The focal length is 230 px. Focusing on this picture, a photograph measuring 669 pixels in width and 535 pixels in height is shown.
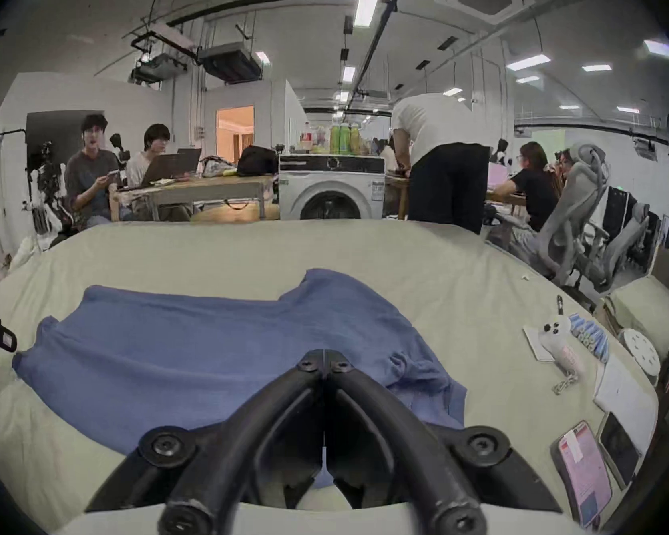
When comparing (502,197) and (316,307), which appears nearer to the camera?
(316,307)

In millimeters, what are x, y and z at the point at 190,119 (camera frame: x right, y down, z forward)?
(-3607, -3700, 4123)

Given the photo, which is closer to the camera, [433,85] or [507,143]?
[507,143]

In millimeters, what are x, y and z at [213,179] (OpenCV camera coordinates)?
(-616, -446, 999)

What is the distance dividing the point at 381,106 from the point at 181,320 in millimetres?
8626

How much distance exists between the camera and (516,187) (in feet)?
3.29

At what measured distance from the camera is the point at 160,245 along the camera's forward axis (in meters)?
0.60

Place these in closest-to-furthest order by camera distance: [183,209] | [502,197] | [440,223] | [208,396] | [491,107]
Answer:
[208,396]
[440,223]
[502,197]
[183,209]
[491,107]

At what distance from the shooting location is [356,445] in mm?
66

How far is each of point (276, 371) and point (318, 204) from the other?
1086mm

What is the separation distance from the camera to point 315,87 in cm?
589.3

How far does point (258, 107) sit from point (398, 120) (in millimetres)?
5395

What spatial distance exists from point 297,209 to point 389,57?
26.861 ft

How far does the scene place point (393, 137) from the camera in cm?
118.9

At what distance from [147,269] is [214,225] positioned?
42.6cm

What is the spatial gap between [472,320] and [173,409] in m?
0.46

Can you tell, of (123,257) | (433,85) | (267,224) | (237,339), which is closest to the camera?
(237,339)

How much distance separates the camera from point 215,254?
56.1 cm

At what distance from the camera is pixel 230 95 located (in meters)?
4.41

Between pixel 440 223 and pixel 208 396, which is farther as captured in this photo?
pixel 440 223

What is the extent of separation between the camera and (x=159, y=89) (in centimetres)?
337.7

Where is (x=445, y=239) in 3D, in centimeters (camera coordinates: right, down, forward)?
(40.1, -9.7, 75.5)

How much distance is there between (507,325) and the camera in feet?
1.09
